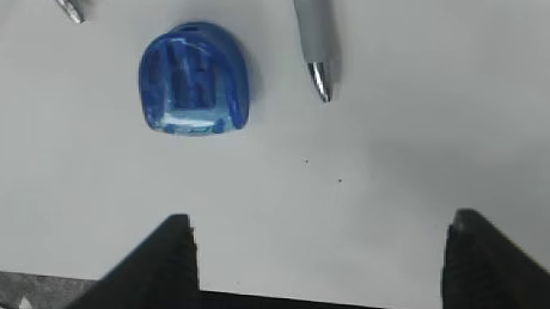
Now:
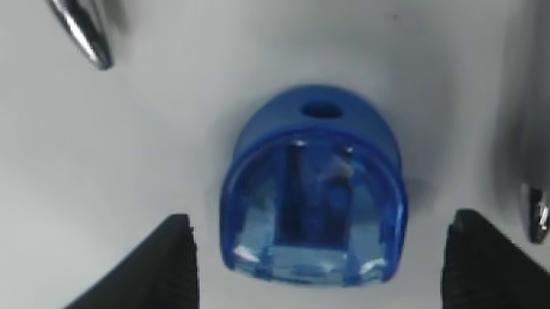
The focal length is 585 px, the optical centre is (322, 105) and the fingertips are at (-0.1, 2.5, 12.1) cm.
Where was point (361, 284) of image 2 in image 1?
[224, 131]
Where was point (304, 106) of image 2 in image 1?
[180, 29]
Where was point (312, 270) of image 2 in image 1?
[195, 124]
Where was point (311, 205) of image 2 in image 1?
[189, 86]
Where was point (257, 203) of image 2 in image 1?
[159, 87]
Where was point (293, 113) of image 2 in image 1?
[172, 31]
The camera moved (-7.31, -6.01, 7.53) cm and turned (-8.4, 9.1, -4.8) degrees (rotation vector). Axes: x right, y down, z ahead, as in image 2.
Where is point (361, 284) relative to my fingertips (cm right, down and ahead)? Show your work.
In image 1: (224, 131)
Lens distortion: small
Corrected for the turn = (224, 131) rotated by (8.4, -9.1, 4.8) degrees = (126, 31)
Disparity in y = 31 - 284 = -253 px
Pixels from centre = 31 - 105 = -74 px
Depth = (focal length * move down - pixels from centre * move ahead) / disparity = (585 * (-6.01) - (-74) * 7.53) / (-253) = (-3515.85 - (-557.22)) / (-253) = -2958.63 / (-253) = 11.7 cm
Right of the camera = (x - centre x) * depth / focal length = (361 - 322) * 11.7 / 585 = 0.8 cm
Down from the camera = (y - centre y) * depth / focal length = (284 - 105) * 11.7 / 585 = 3.6 cm
Offset = (right, down, depth) - fingertips = (0.8, 3.6, 11.7) - (-0.1, 2.5, 12.1) = (0.9, 1.1, -0.4) cm
Between the fingers? yes
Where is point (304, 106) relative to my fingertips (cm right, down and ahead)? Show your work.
In image 1: (180, 29)
Lens distortion: small
Corrected for the turn = (180, 29) rotated by (8.4, -9.1, 4.8) degrees = (81, -84)
Disparity in x = 81 - 304 = -223 px
Pixels from centre = 81 - 322 = -241 px
Depth = (focal length * move right - pixels from centre * move ahead) / disparity = (585 * (-7.31) - (-241) * 7.53) / (-223) = (-4276.35 - (-1814.73)) / (-223) = -2461.62 / (-223) = 11.0 cm
Right of the camera = (x - centre x) * depth / focal length = (304 - 322) * 11.0 / 585 = -0.3 cm
Down from the camera = (y - centre y) * depth / focal length = (106 - 105) * 11.0 / 585 = 0.0 cm
Offset = (right, down, depth) - fingertips = (-0.3, 0.0, 11.0) - (-0.1, 2.5, 12.1) = (-0.2, -2.5, -1.1) cm
Between the fingers? no
